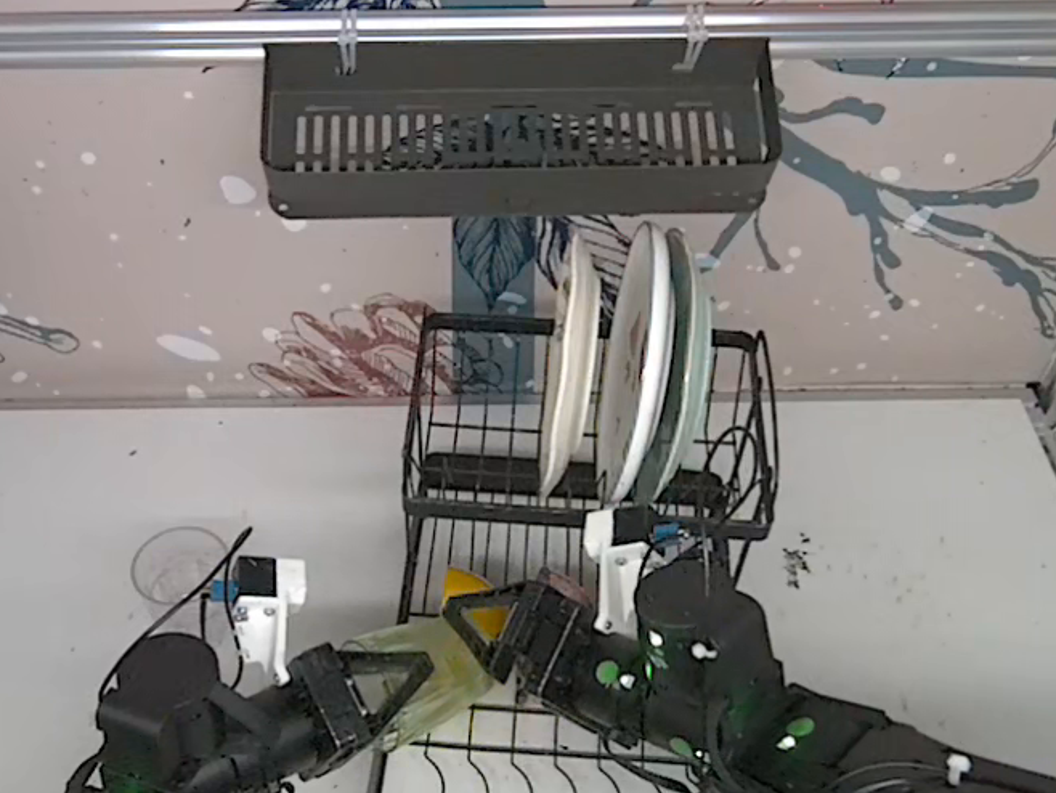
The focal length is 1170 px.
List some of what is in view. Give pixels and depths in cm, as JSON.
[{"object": "cream white plate", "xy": [572, 368], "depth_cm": 76.4}, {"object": "white plate blue rim", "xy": [636, 413], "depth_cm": 75.7}, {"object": "pale green plate", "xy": [692, 317], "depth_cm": 75.5}]
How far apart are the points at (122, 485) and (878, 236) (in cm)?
78.7
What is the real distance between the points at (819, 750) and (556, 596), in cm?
18.6
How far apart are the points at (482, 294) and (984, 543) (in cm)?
54.6
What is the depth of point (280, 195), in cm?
93.7
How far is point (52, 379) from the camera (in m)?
1.26
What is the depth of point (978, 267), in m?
1.16
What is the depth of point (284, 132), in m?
0.95
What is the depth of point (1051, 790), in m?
0.54
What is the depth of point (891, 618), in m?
1.06
